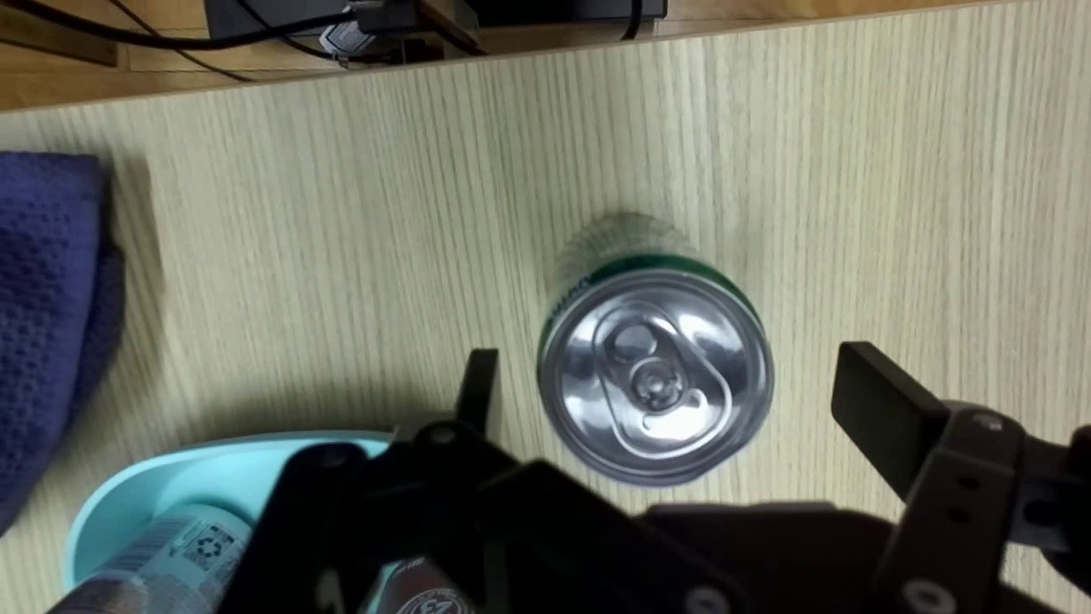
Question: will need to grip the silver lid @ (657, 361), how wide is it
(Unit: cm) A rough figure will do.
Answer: 5

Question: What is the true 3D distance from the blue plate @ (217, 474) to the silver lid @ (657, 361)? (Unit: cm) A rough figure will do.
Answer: 22

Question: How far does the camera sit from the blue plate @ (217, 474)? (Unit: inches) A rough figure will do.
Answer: 11

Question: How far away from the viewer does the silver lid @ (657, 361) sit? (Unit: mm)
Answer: 150

